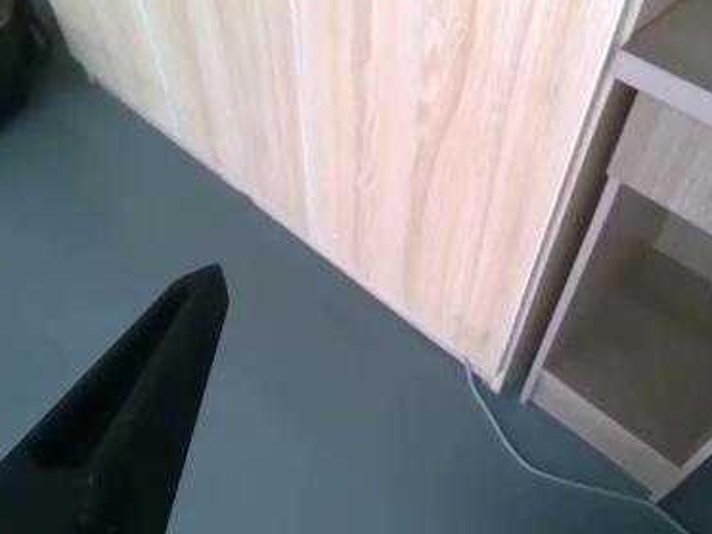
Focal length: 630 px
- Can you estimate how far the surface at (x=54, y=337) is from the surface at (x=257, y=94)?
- 24.3 inches
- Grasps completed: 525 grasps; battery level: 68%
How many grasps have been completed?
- 525 grasps
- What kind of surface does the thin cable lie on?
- A plain grey floor
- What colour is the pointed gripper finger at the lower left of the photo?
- The gripper finger is black.
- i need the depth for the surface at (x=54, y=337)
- 49.5 inches
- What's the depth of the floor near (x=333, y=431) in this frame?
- 43.7 inches
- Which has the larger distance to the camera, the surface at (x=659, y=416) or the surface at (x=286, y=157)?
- the surface at (x=286, y=157)
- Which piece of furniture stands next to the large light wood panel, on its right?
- An open wooden shelf unit stands to the right of the panel.
